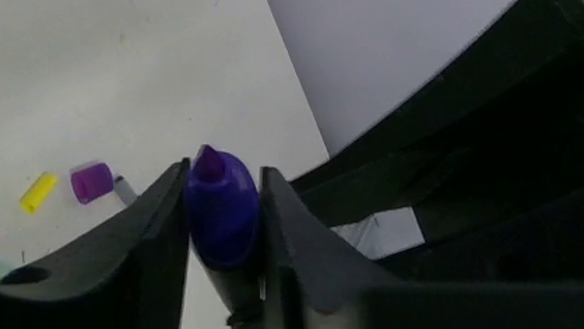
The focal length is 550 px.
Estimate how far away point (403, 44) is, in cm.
75.9
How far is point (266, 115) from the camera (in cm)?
70.0
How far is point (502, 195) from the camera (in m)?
0.166
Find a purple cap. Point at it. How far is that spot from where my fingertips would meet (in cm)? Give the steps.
Where the fingertips would meet: at (224, 176), depth: about 14.9 cm
Purple cap: at (91, 181), depth: about 43.9 cm
Forward = object depth - fingertip depth = 43.9 - 14.9 = 29.0 cm
Right of the fingertips: about -11.9 cm
Down from the fingertips: about 3.8 cm
Total distance = sqrt(forward^2 + right^2 + down^2) = sqrt(29.0^2 + (-11.9)^2 + 3.8^2) = 31.6 cm
